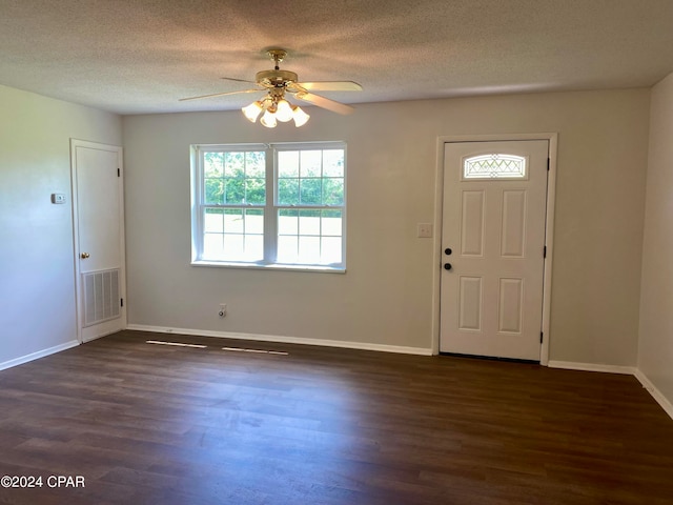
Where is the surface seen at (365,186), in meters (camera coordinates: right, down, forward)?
(0.28, -0.64, 4.34)

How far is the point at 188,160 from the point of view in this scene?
4.80 m

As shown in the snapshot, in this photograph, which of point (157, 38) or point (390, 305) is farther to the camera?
point (390, 305)

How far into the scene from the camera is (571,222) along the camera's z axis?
3.87 m

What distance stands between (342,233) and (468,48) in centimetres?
217

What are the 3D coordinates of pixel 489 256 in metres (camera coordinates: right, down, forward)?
(1.41, 0.03, 4.10)

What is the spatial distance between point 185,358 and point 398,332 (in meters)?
2.03

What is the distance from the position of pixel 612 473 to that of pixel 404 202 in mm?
2640

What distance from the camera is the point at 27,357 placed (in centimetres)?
401

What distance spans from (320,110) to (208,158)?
1.37 meters

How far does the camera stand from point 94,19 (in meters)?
2.38

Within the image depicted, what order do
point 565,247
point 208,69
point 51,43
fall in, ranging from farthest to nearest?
point 565,247 > point 208,69 > point 51,43

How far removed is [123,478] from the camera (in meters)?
2.29

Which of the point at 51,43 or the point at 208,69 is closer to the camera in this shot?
the point at 51,43

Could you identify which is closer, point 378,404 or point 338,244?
point 378,404

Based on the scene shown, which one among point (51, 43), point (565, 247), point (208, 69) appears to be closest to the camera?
point (51, 43)

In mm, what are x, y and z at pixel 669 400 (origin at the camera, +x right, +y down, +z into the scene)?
(2335, 1037, 3123)

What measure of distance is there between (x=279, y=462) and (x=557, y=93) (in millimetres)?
3622

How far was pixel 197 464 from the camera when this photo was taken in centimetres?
241

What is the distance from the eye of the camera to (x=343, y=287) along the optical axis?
4.48m

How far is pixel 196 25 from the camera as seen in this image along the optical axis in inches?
96.2

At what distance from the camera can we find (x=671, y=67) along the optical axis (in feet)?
10.2

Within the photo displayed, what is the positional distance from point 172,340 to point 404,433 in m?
2.90
